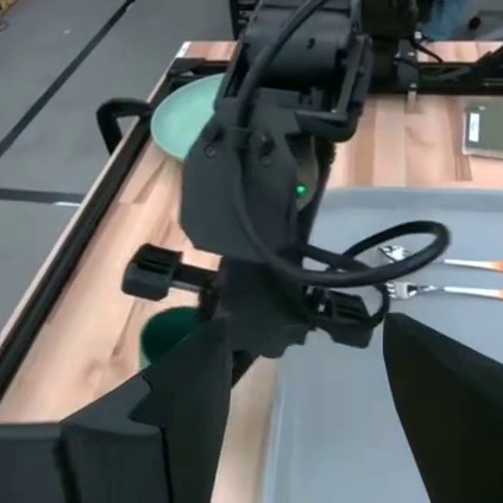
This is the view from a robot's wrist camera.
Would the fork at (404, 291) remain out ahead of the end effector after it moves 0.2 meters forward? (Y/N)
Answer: Y.
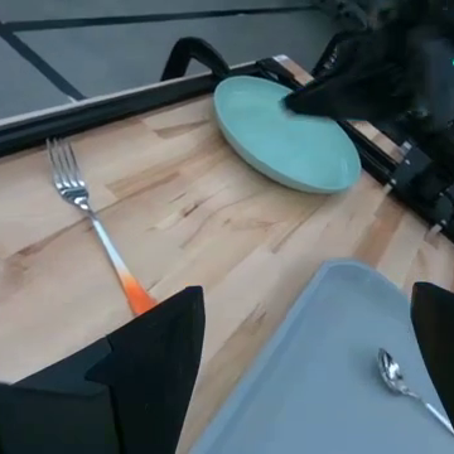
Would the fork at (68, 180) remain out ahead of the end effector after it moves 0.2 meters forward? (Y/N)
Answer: Y.
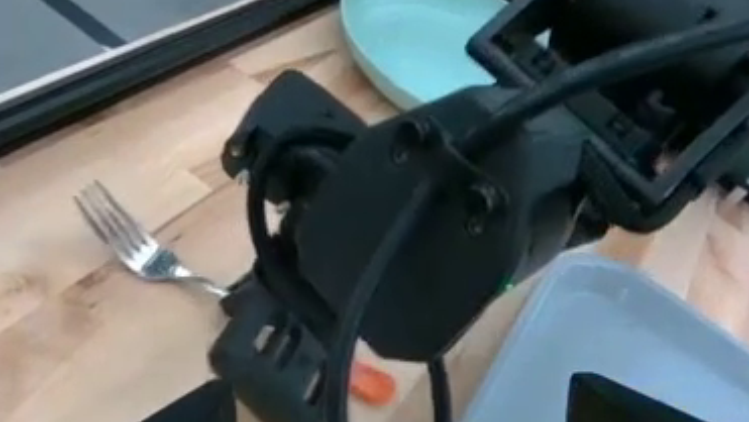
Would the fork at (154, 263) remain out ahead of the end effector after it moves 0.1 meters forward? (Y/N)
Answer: Y.
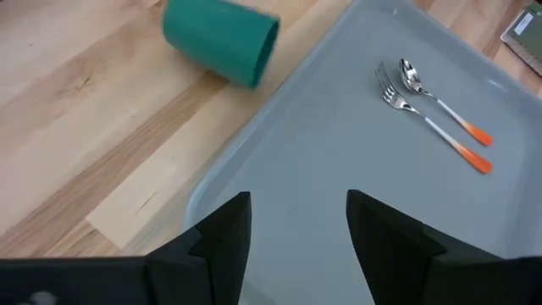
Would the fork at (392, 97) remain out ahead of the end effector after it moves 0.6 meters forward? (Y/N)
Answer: N.
